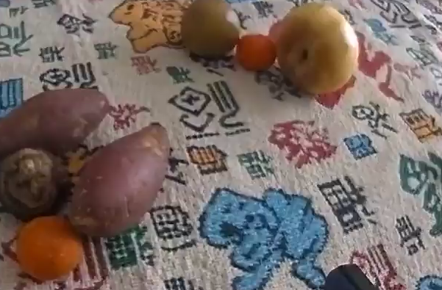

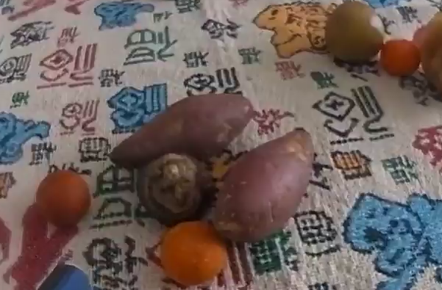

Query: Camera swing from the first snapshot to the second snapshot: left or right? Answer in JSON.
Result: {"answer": "left"}
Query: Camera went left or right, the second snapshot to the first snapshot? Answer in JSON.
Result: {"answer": "right"}
